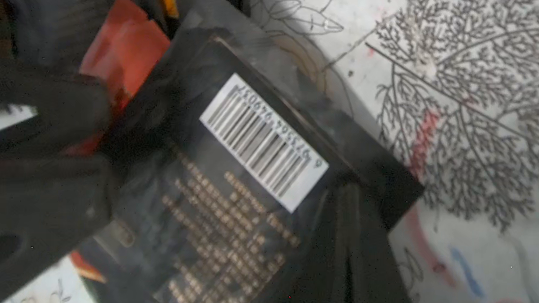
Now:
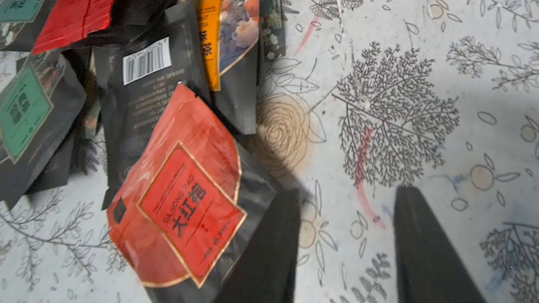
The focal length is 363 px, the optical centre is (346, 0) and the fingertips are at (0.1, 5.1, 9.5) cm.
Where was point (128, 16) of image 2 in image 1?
out of view
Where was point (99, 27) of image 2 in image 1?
out of view
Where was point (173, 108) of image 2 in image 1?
[110, 33]
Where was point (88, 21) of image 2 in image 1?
out of view
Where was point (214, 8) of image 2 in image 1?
out of view
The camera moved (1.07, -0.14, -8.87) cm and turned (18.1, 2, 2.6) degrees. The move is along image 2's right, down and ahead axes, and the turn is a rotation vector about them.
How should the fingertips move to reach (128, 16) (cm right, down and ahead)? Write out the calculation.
Same point in image 1: out of view, so can't triangulate
Depth by eye ≈ 20.5 cm
Right of the camera = (x − centre x) × depth / focal length = (128 − 346) × 20.5 / 363 = -12.3 cm
Down from the camera = (y − centre y) × depth / focal length = (16 − 0) × 20.5 / 363 = 0.9 cm
Offset = (right, down, depth) − fingertips = (-12.3, 0.9, 20.5) − (0.1, 5.1, 9.5) = (-12.4, -4.2, 11.0) cm
Is that point where the fingertips would close? no
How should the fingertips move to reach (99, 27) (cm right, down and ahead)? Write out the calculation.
Same point in image 1: out of view, so can't triangulate
Depth by eye ≈ 19.8 cm
Right of the camera = (x − centre x) × depth / focal length = (99 − 346) × 19.8 / 363 = -13.5 cm
Down from the camera = (y − centre y) × depth / focal length = (27 − 0) × 19.8 / 363 = 1.5 cm
Offset = (right, down, depth) − fingertips = (-13.5, 1.5, 19.8) − (0.1, 5.1, 9.5) = (-13.6, -3.6, 10.3) cm
Is that point where the fingertips would close? no
